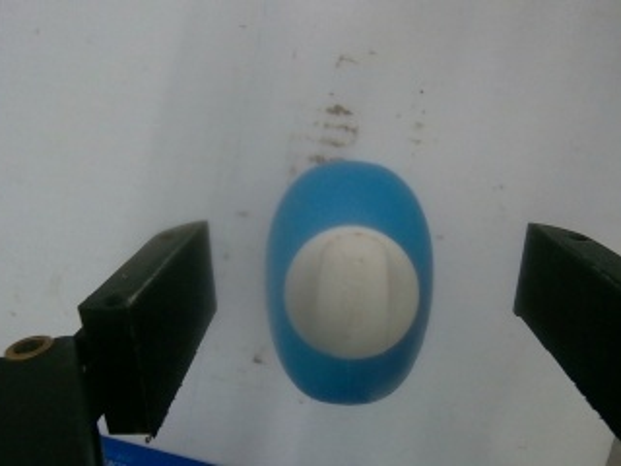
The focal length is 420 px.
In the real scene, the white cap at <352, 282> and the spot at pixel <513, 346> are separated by 24.1 centimetres, point to point.
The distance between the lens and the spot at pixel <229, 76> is 28.3 centimetres.
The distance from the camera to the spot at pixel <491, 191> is 27.8 centimetres.
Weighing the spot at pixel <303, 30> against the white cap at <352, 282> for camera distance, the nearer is the white cap at <352, 282>.
